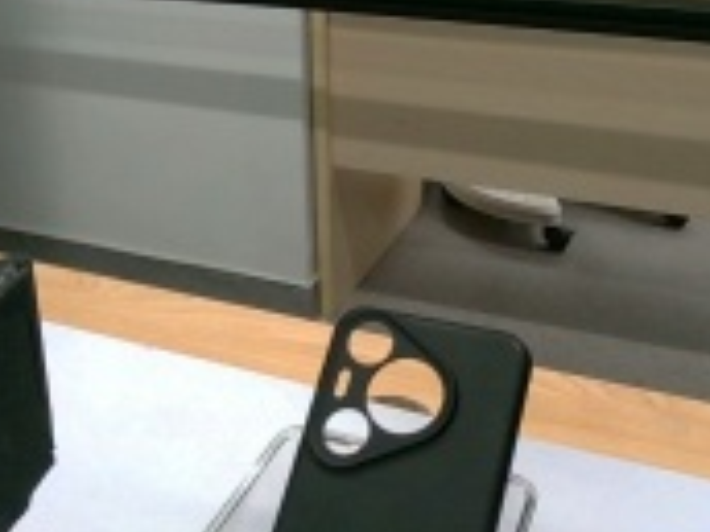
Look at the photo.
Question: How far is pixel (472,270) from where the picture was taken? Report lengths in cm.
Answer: 200.3 centimeters

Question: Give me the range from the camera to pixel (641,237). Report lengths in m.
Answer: 2.160 meters

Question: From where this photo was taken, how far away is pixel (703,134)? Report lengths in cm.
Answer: 138.4 centimeters

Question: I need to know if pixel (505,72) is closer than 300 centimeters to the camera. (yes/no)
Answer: yes

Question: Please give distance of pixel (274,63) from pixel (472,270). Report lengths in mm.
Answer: 689 millimeters

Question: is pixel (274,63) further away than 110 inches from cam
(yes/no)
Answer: no

